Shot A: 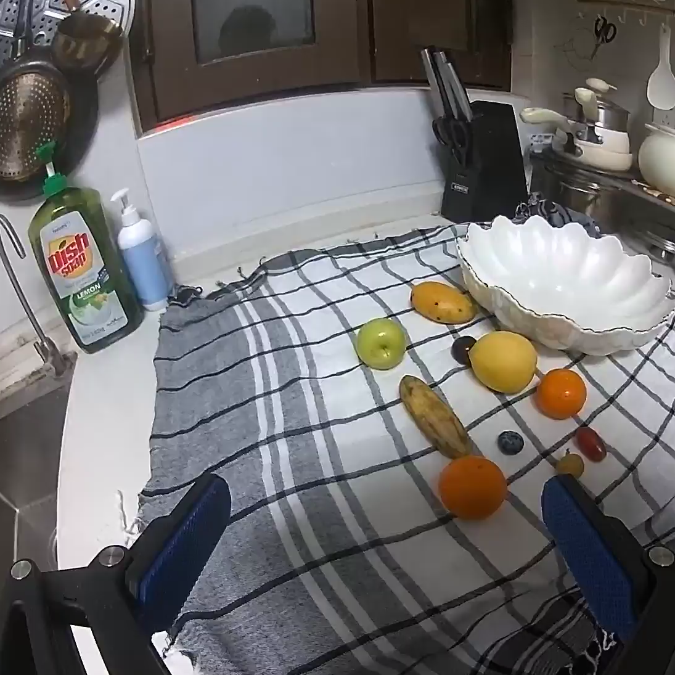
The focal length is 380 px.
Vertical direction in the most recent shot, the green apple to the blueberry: down.
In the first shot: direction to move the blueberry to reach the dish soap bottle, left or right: left
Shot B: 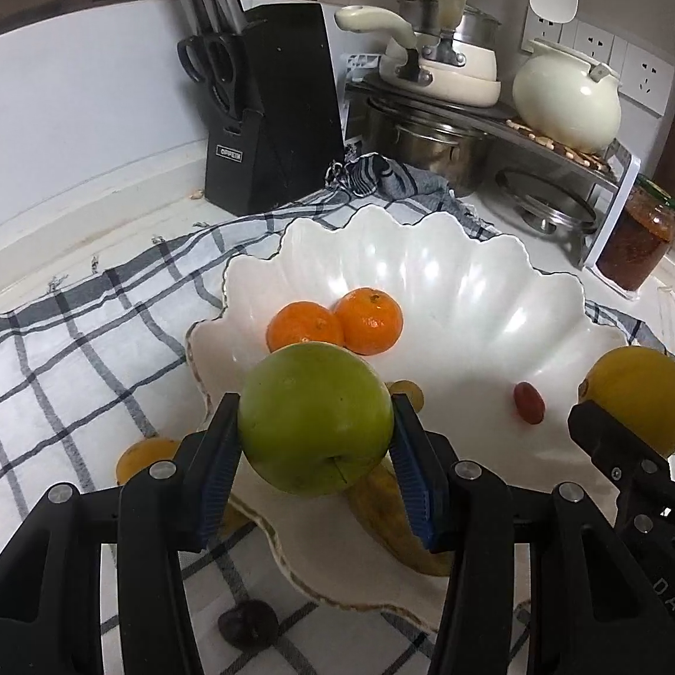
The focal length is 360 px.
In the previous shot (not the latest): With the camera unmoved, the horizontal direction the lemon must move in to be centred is left.
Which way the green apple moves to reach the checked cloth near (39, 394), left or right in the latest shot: left.
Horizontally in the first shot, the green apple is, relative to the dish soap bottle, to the right.
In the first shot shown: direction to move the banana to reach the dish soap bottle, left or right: left
